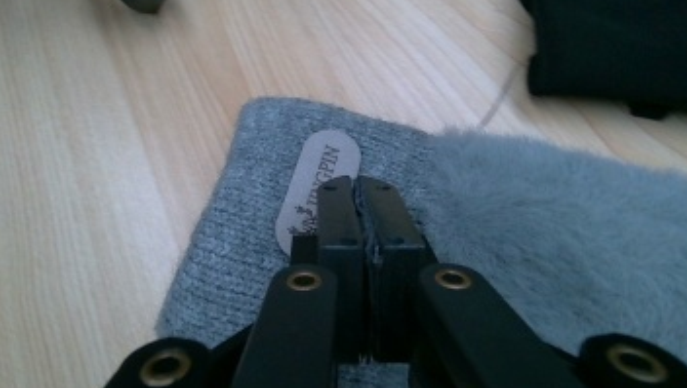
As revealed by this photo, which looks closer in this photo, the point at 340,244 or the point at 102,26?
the point at 340,244

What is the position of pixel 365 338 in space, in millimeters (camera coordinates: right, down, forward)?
(4, 26, 79)

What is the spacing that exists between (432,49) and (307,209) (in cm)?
8.8

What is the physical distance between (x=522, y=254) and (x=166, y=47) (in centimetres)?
15.5

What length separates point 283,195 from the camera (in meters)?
0.12

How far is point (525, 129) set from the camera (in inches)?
5.98

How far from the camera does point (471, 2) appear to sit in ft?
0.57

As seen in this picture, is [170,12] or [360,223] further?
[170,12]

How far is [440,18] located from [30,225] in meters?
0.17

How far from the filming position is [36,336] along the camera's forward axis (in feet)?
0.43

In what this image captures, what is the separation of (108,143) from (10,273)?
0.182 feet

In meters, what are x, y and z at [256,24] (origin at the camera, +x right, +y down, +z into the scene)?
(-0.037, -0.072, 0.175)

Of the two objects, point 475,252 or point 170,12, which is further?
point 170,12

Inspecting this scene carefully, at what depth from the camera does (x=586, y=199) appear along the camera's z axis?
0.396 feet

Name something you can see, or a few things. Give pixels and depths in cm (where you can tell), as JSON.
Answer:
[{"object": "mitten", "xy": [568, 240], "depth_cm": 11.5}, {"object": "oval label", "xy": [321, 186]}]

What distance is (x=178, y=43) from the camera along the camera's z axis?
172mm

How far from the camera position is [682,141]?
0.15m

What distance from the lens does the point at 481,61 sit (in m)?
0.16
